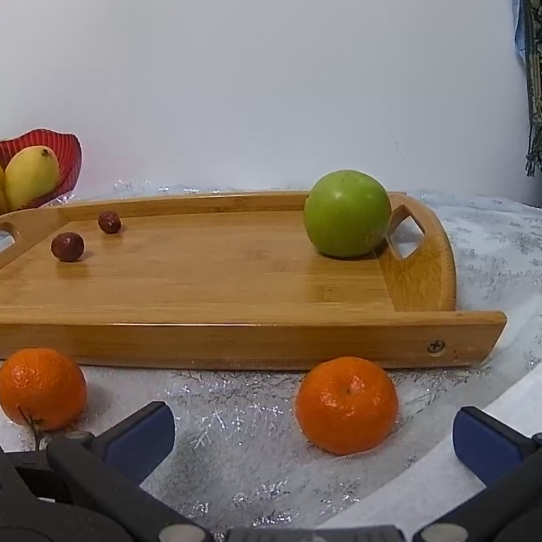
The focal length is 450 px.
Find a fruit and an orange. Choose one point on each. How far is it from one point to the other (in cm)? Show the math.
Fruit: at (345, 209), depth ≈ 27.8 cm
Orange: at (345, 408), depth ≈ 15.0 cm
Gap in the image plane ≈ 9.4 cm
Depth gap = 27.8 - 15.0 = 12.8 cm
Total distance = √(gap in the image plane² + depth gap²) = √(9.4² + 12.8²) = 15.9 cm
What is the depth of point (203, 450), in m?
0.159
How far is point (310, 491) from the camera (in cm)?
14.3
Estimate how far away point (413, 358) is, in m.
0.192
